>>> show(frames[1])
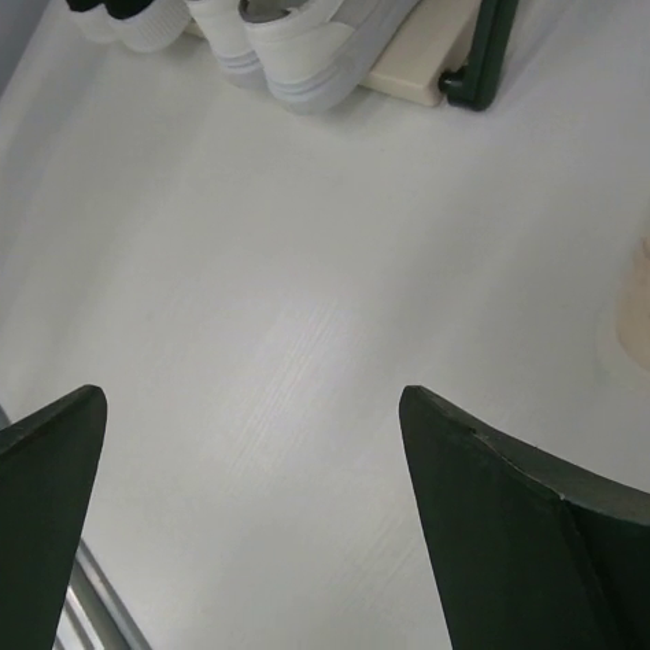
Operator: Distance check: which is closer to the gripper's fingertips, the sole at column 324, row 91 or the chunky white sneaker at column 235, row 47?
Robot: The sole
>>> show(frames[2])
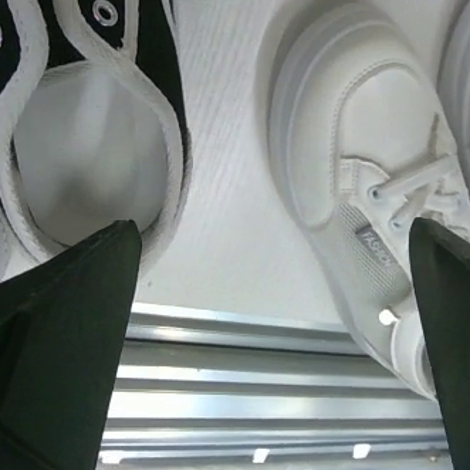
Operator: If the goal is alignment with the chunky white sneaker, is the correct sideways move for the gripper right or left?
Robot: Right
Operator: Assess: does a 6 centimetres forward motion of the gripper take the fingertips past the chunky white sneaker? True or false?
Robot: False
